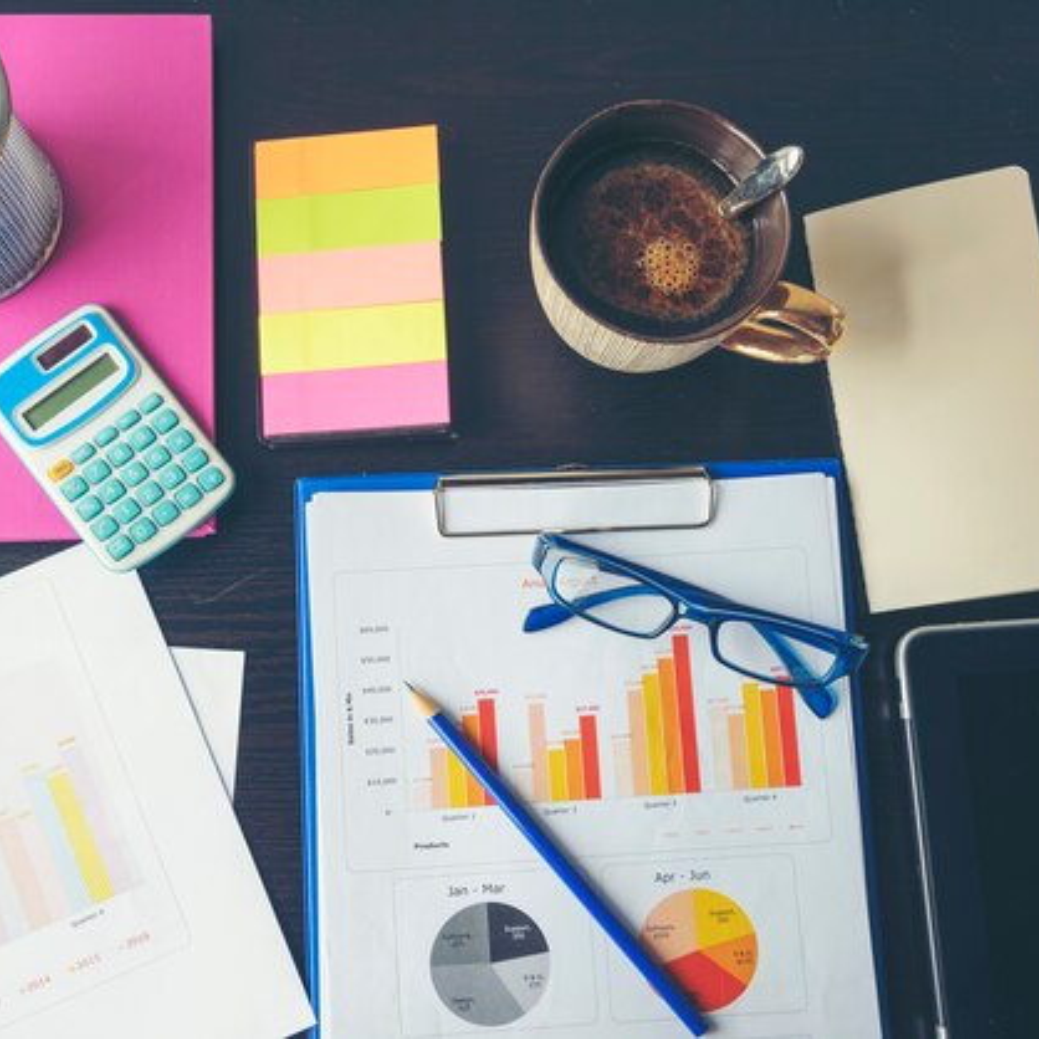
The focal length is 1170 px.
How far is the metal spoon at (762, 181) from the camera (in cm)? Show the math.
Edge pixels: (801, 146), (729, 218)
Physical size parallel to the image plane ≈ 4.6 cm
Size in pixels = √((801 - 729)² + (218 - 146)²) = 102 px
Distance = focal length × physical size / size in pixels = 1170 × 4.6 / 102 = 52.8 cm
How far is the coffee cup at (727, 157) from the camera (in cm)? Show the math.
Edge pixels: (542, 313), (842, 313)
Physical size parallel to the image plane ≈ 14.4 cm
Size in pixels = 842 - 542 = 300 px
Distance = focal length × physical size / size in pixels = 1170 × 14.4 / 300 = 56.2 cm
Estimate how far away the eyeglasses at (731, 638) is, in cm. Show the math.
Edge pixels: (532, 564), (862, 661)
Physical size parallel to the image plane ≈ 17.6 cm
Size in pixels = √((862 - 532)² + (661 - 564)²) = 344 px
Distance = focal length × physical size / size in pixels = 1170 × 17.6 / 344 = 59.9 cm
